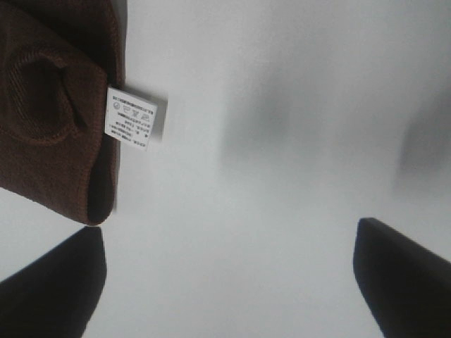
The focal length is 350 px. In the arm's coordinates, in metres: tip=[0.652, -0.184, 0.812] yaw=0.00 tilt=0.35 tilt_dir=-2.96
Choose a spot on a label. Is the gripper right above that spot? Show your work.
Label: pixel (134, 117)
Going straight down, the gripper lands at: (262, 177)
Offset right in the picture ≈ -0.061 m
Offset up in the picture ≈ 0.026 m
Picture right, in the arm's axes = (cos(yaw), sin(yaw)) = (cos(0.00), sin(0.00)) = (1.000, 0.000)
Picture up, in the arm's axes = (-sin(yaw), cos(yaw)) = (0.000, 1.000)
Move = offset right · picture right + offset up · picture up = -0.061 · (1.000, 0.000) + 0.026 · (0.000, 1.000) = (-0.061, 0.026) m
New position = tip + move = (0.652, -0.184) + (-0.061, 0.026) = (0.591, -0.158) m
Length of the move = √((-0.061)² + 0.026²) = 0.066 m
Lined up (within 0.02 m)? 0.066 ≥ 0.02, so no
